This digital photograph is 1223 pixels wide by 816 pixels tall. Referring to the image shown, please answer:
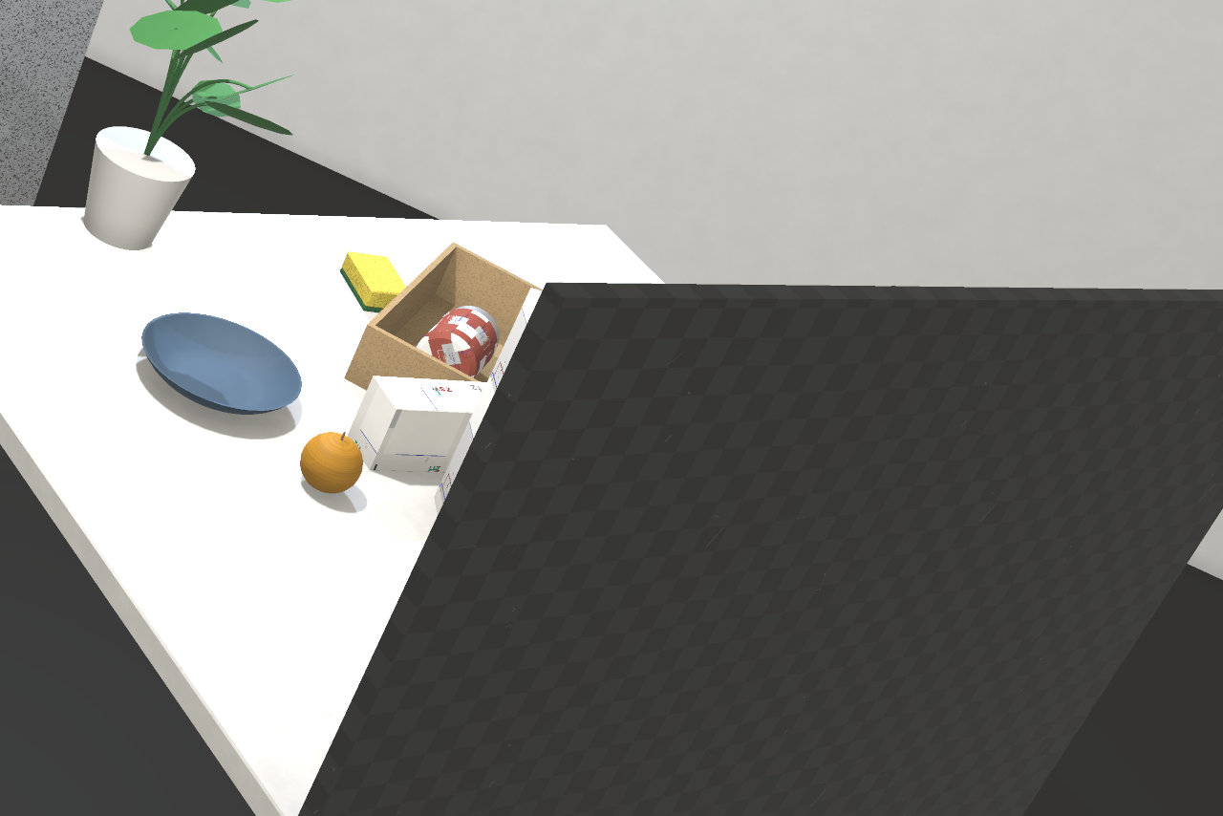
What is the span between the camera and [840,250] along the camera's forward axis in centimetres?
516.6

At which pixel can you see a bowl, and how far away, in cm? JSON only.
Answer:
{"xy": [221, 363], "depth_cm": 266.6}

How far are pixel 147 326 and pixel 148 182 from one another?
211mm

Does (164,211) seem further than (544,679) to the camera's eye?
Yes

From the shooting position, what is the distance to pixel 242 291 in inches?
111.30

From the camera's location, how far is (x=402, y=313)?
2.863m

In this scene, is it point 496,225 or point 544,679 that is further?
point 496,225

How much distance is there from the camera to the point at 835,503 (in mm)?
2216

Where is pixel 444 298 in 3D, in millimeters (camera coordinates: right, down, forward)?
(-207, -136, 3015)

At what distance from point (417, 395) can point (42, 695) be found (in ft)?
3.589

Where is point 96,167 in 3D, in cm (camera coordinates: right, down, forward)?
(-58.6, -27.3, 275.7)

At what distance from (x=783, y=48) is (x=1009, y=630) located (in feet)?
8.502

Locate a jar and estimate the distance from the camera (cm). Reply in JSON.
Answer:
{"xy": [463, 339], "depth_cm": 278.4}

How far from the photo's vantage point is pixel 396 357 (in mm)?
2729

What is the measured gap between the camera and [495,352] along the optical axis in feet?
9.695

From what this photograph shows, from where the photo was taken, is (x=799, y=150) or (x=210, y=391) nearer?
(x=210, y=391)

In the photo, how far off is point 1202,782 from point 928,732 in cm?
213.8

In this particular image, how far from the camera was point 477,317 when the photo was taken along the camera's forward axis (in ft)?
9.320

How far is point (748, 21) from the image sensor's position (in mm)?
4976
